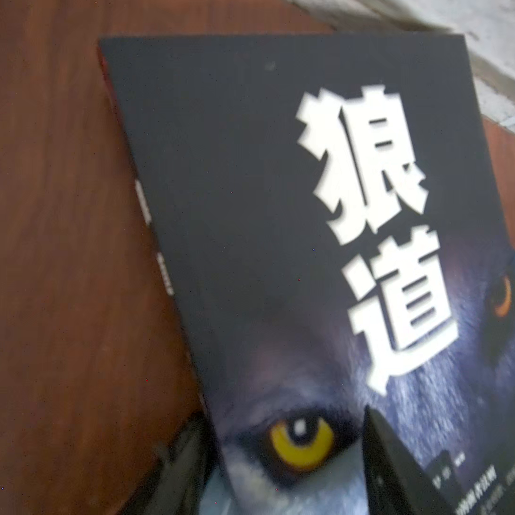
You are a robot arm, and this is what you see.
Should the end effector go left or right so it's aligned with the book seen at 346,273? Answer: Right.
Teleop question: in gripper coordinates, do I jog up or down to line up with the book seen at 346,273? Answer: Up.
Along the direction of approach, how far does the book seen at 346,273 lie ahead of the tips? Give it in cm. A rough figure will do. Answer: About 2 cm.
